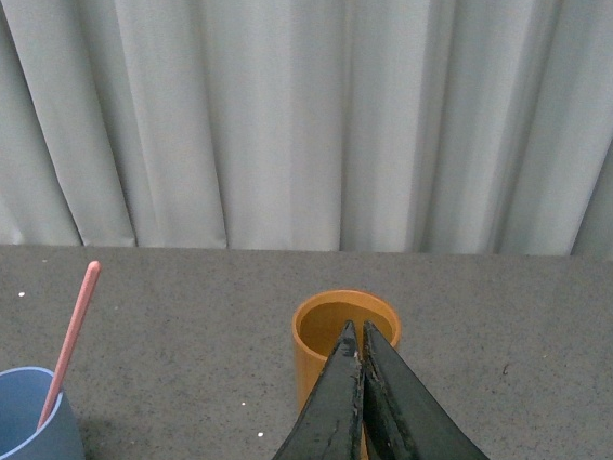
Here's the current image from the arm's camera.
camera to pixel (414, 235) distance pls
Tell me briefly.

Pixel (414, 235) sits 65.3 cm from the camera.

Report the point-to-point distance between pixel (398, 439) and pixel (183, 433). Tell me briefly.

The distance of pixel (398, 439) from pixel (183, 433) is about 37.4 cm.

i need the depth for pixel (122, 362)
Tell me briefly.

Pixel (122, 362) lies at roughly 46.0 cm from the camera.

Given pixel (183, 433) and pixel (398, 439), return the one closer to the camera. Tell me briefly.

Of pixel (183, 433) and pixel (398, 439), the camera is closer to pixel (398, 439).

